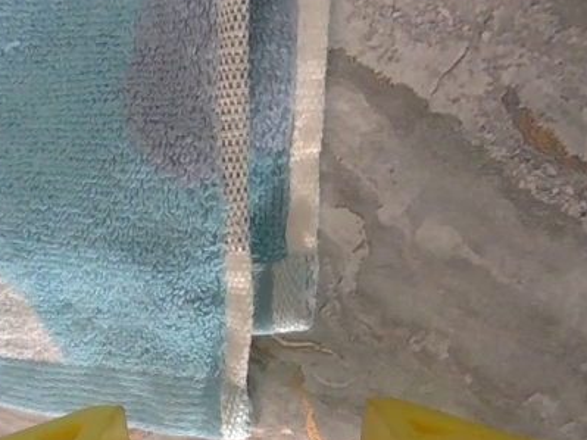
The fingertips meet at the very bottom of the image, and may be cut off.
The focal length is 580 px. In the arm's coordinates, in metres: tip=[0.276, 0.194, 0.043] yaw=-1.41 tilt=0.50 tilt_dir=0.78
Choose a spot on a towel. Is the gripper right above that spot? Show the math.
Towel: pixel (46, 68)
Spot straight below the gripper: (286, 375)
Offset right in the image ≈ -0.052 m
Offset up in the image ≈ 0.067 m
Image right, in the arm's axes = (cos(yaw), sin(yaw)) = (cos(-1.41), sin(-1.41)) = (0.160, -0.987)
Image up, in the arm's axes = (-sin(yaw), cos(yaw)) = (0.987, 0.160)
Move = offset right × image right + offset up × image up = -0.052 × (0.160, -0.987) + 0.067 × (0.987, 0.160) = (0.058, 0.062) m
Target = tip + move = (0.276, 0.194) + (0.058, 0.062) = (0.334, 0.256) m
Length of the move = √(0.058² + 0.062²) = 0.085 m
Lined up (within 0.02 m)? 0.085 ≥ 0.02, so no
